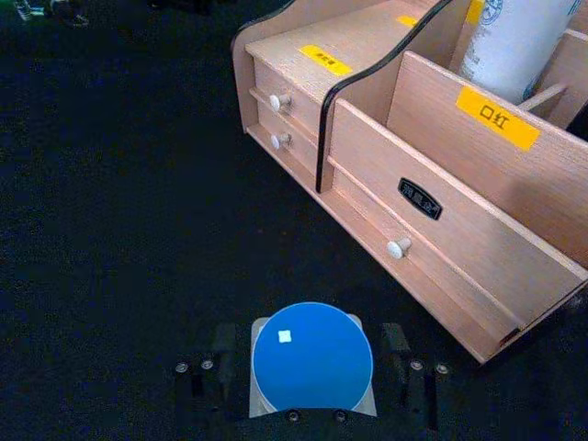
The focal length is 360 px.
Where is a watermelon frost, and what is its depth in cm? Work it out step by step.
Location: (312, 357)
Edge pixels: (252, 357), (372, 354)
Apparent size = √((372 - 252)² + (357 - 354)²) = 120 px
Real size ≈ 5.3 cm
Distance from the camera = focal length · real size / apparent size = 360 · 5.3 / 120 = 15.9 cm
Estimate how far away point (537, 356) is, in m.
0.218
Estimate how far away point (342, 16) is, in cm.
32.1
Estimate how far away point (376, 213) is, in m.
0.253
